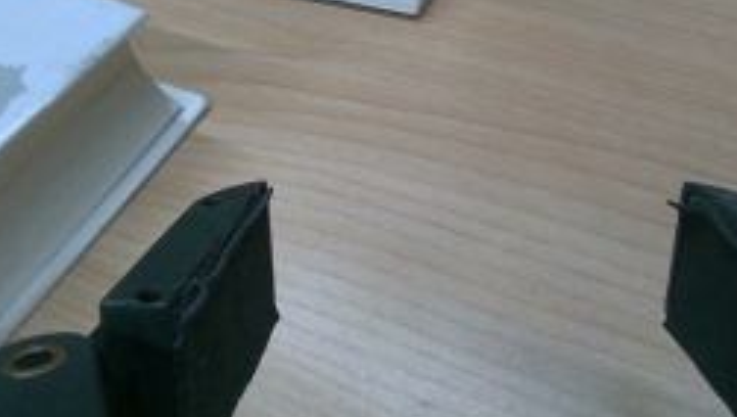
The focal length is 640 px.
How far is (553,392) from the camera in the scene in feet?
0.435

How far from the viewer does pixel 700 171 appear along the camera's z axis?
15.3 centimetres

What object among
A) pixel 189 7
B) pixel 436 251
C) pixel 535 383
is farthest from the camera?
pixel 189 7

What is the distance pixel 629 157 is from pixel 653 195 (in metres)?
0.013

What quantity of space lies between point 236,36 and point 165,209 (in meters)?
0.070

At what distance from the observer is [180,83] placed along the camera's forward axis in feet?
0.695

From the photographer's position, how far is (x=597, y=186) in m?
0.157

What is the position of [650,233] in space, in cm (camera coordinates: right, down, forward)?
(6.7, 0.6, 14.7)

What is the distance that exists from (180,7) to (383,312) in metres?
0.149

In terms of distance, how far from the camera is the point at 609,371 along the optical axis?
132 mm

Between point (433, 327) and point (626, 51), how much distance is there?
101 millimetres

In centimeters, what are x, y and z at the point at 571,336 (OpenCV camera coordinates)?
(4.5, 2.8, 13.8)

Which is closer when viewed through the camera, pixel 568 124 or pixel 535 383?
pixel 535 383

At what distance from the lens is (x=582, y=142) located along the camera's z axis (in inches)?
6.50

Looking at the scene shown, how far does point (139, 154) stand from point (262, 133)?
0.121ft

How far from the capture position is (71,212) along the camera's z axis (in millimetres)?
182

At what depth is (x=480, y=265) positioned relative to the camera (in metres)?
0.152

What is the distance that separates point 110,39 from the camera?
0.165 metres

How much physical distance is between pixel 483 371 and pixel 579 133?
7.0 centimetres

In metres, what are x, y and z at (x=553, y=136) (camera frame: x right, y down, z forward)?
(0.050, -0.019, 0.168)

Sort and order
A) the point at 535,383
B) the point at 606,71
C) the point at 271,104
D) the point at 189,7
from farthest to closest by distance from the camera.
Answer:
the point at 189,7, the point at 271,104, the point at 606,71, the point at 535,383

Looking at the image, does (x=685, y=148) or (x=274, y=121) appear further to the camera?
(x=274, y=121)

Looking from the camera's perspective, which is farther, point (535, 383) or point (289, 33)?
point (289, 33)
